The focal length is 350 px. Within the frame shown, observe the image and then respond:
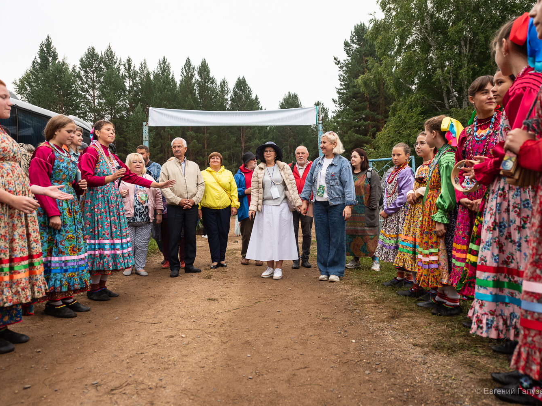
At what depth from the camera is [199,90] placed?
30.2 m

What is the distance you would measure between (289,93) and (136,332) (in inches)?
1584

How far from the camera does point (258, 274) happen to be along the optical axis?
220 inches

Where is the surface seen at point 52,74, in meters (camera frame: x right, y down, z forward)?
(-15.50, -9.17, 24.96)

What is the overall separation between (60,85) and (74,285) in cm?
2709

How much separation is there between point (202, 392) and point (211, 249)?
422 cm

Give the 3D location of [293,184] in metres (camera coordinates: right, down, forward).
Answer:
(0.35, -0.29, 5.42)

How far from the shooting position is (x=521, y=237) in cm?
190

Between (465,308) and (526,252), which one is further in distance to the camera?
(465,308)

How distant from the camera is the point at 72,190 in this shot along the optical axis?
11.9 feet

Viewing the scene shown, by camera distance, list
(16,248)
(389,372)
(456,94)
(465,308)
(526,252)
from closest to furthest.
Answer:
(526,252) → (389,372) → (16,248) → (465,308) → (456,94)

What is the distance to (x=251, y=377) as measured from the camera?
2.23 meters

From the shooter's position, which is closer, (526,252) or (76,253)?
(526,252)

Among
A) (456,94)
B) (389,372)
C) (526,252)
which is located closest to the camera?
(526,252)

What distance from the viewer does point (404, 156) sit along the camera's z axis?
192 inches

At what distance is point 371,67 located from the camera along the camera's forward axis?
72.5 feet

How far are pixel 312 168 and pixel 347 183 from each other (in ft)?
2.23

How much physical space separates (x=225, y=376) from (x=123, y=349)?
95 centimetres

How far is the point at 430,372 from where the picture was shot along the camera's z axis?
218cm

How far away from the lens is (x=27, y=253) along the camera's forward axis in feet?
9.02

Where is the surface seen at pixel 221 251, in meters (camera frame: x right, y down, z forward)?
(-0.89, 0.87, 6.22)

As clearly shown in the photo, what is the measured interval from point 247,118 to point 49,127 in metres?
6.53

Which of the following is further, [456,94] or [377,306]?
[456,94]
